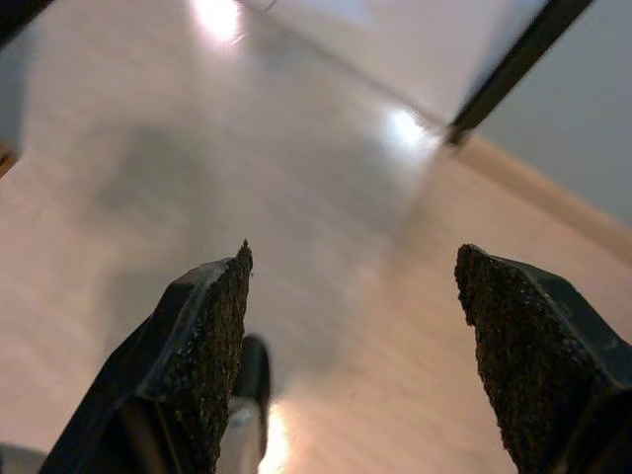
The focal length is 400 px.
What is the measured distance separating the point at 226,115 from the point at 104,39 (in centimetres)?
29.2

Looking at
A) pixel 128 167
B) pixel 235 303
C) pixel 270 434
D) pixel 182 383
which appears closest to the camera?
pixel 182 383

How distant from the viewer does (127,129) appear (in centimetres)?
76.6

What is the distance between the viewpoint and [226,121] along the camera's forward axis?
77.8 cm

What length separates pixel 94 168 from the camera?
29.22 inches

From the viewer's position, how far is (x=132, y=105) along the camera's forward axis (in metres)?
0.77

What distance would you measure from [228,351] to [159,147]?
759 mm

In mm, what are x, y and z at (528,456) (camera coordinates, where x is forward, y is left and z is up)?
(73, -38, -40)

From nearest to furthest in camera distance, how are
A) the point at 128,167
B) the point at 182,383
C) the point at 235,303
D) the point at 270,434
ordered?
the point at 182,383 < the point at 235,303 < the point at 270,434 < the point at 128,167

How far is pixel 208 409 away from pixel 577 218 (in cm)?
82.4

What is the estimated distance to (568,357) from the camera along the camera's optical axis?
0.06m

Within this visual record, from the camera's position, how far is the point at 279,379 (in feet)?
1.94

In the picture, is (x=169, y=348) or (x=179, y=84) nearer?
(x=169, y=348)

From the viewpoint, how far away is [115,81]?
2.562 feet

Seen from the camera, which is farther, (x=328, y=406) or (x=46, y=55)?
(x=46, y=55)

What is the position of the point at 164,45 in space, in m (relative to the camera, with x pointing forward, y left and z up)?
(0.793, 0.303, 0.375)

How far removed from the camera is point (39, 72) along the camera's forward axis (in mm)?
777

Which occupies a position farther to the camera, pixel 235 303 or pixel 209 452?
pixel 235 303

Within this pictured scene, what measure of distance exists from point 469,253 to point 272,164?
68.7cm

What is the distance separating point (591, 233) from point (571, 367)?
825mm

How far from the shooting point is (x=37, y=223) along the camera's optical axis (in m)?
0.68

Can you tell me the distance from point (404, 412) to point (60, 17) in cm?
96.8

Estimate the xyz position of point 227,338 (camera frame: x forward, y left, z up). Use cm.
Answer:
(8.7, 1.9, -2.2)
